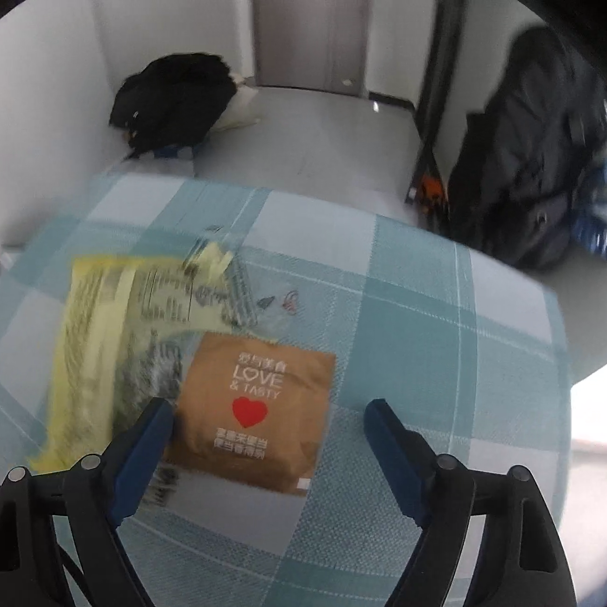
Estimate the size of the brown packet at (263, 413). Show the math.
Physical span ~ 5.3 cm
Edge pixels: (178, 396), (325, 426)
Span in the image = sqrt((325 - 178)**2 + (426 - 396)**2) = 150 px
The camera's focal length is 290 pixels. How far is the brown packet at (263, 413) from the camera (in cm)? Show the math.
Depth = focal length * physical span / span in the image = 290 * 5.3 / 150 = 10.2 cm
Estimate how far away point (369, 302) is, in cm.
12.9
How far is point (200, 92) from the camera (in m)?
0.674
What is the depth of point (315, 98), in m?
1.398
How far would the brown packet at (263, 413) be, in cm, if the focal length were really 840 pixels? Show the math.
Depth = focal length * physical span / span in the image = 840 * 5.3 / 150 = 29.7 cm
